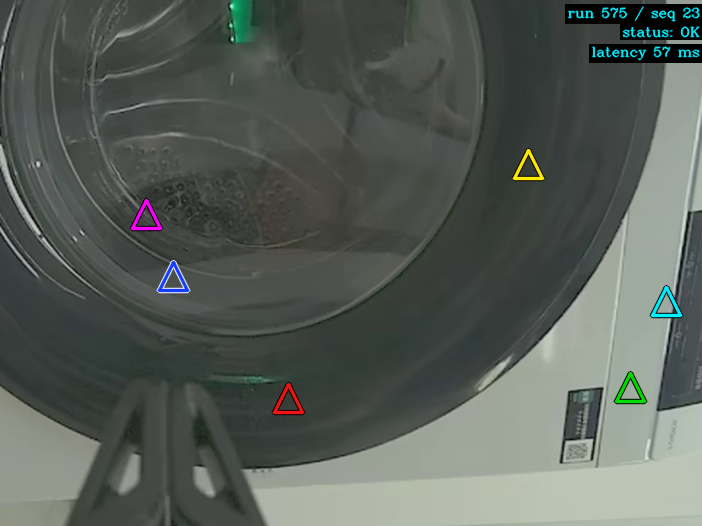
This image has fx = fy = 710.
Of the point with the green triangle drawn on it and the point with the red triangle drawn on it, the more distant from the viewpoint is the point with the green triangle drawn on it.
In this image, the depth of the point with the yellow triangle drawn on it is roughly 44.3 cm.
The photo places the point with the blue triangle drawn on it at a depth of 45.9 cm.
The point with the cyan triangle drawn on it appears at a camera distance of 50.7 cm.
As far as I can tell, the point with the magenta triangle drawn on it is 45.2 cm from the camera.
